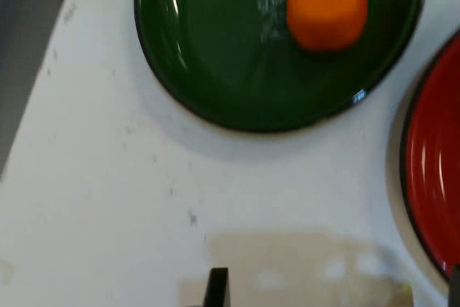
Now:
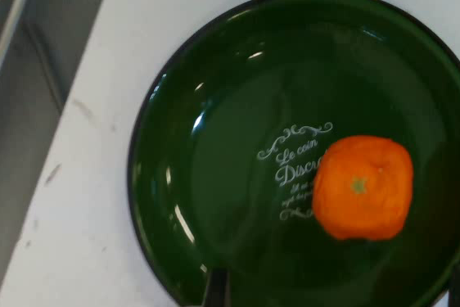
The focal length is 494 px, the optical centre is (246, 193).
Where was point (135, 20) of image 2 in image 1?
out of view
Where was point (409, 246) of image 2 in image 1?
[363, 53]
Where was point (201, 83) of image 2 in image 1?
out of view
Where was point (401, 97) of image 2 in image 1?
out of view
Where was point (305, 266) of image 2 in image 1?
[279, 77]
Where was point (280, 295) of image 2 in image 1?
[258, 101]
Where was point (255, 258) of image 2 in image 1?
[239, 73]
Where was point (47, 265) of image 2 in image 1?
[63, 89]
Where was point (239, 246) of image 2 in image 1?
[226, 64]
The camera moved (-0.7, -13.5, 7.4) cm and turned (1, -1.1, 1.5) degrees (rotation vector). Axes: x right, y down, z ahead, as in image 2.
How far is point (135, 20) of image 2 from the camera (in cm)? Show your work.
Match in image 1: out of view, so can't triangulate
Depth by eye ≈ 38.0 cm
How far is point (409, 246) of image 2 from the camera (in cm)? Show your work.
Match in image 1: (363, 53)
Lens distortion: small
Without the rotation = (363, 53) rotated by (-1, 1.1, -1.5) degrees = (369, 59)
Disparity in y = 59 − 246 = -187 px
Pixels from centre = 59 − 193 = -134 px
Depth = (focal length × move down − pixels from centre × move ahead) / disparity = (494 × (-13.5) − (-134) × 7.4) / (-187) = (-6669 − (-991.6)) / (-187) = -5677.4 / (-187) = 30.4 cm
